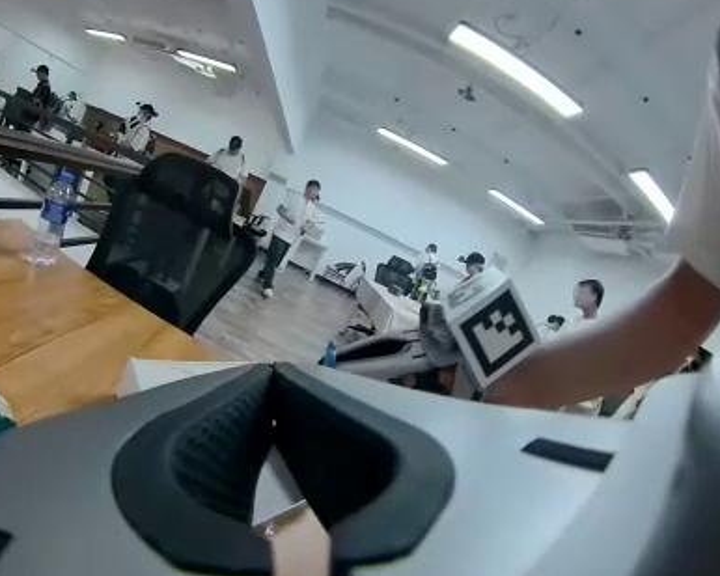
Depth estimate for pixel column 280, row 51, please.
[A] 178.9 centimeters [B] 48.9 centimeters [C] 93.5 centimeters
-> A
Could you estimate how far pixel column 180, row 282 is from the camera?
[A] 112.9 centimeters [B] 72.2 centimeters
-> B
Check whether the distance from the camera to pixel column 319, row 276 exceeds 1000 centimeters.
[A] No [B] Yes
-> A
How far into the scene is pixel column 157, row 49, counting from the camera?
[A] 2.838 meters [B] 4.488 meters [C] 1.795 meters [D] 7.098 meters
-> A
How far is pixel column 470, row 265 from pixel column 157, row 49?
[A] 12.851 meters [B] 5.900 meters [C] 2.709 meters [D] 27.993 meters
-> B
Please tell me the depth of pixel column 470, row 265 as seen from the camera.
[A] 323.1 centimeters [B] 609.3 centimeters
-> A
